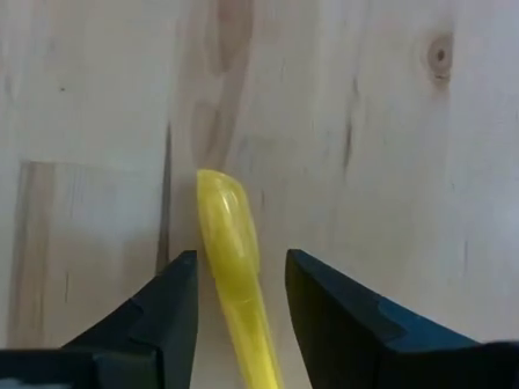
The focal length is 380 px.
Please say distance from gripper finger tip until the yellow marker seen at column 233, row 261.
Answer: 0.005 m
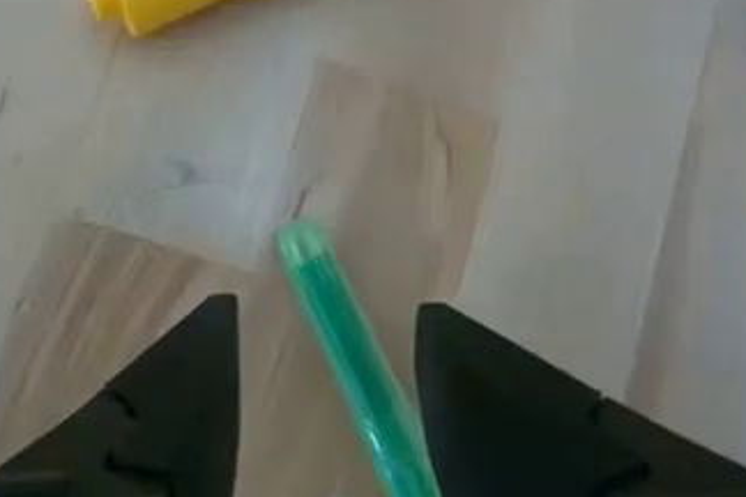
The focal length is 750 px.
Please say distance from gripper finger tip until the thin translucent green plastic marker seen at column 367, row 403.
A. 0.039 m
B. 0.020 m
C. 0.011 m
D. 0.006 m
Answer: A.
